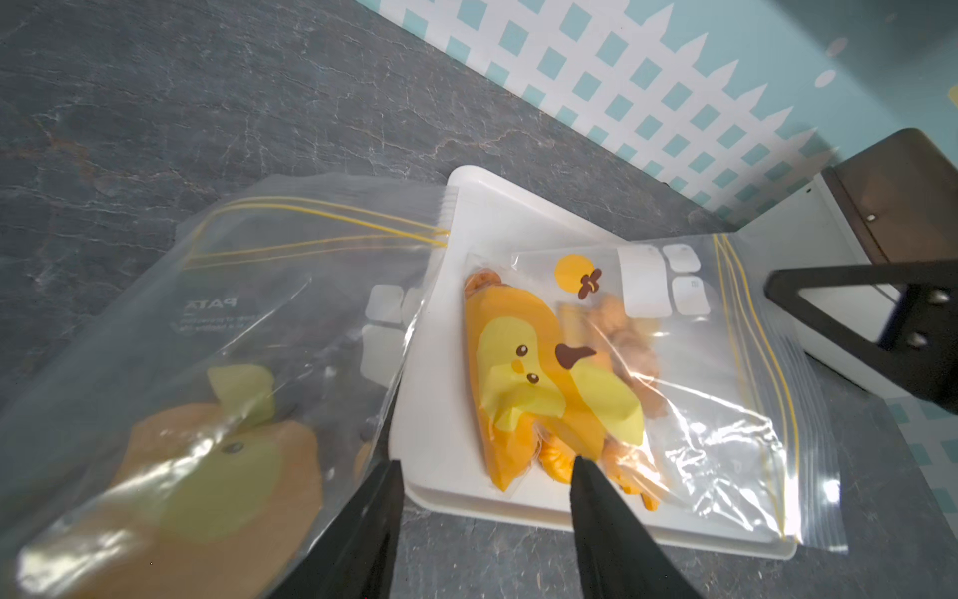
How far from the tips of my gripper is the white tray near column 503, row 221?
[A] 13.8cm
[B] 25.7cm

B

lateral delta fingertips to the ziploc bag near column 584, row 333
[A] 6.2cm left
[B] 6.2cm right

B

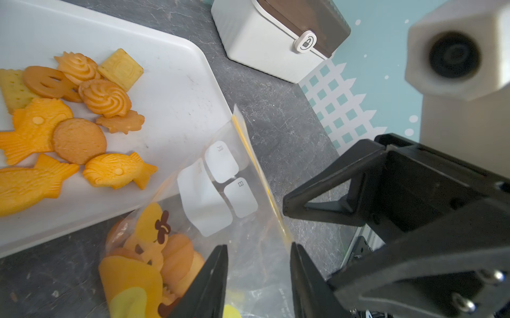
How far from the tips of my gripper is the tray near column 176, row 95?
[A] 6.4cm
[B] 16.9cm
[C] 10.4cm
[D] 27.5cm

D

